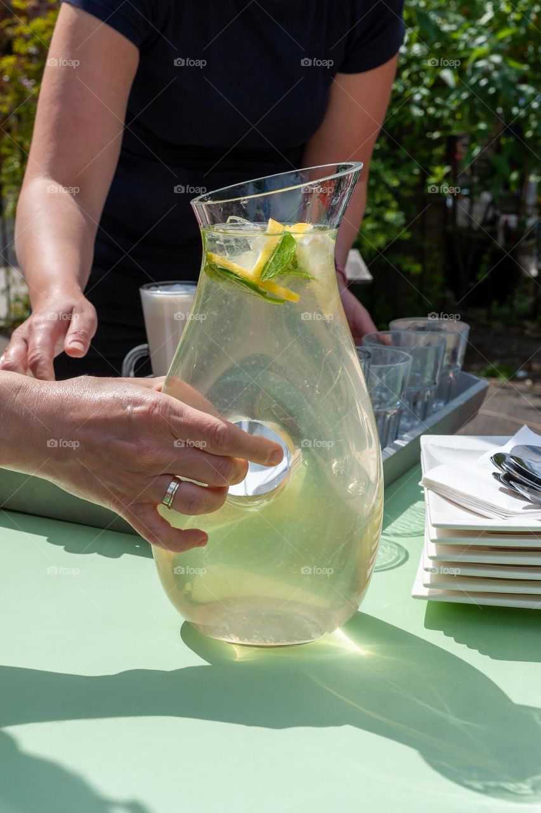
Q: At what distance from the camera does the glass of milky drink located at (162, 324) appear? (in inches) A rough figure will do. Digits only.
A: 47
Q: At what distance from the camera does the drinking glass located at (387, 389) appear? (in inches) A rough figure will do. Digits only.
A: 41
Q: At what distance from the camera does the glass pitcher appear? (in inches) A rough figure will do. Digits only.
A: 30
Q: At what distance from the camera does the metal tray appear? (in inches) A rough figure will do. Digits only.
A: 45
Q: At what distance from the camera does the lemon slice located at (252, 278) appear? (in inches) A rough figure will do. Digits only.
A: 29
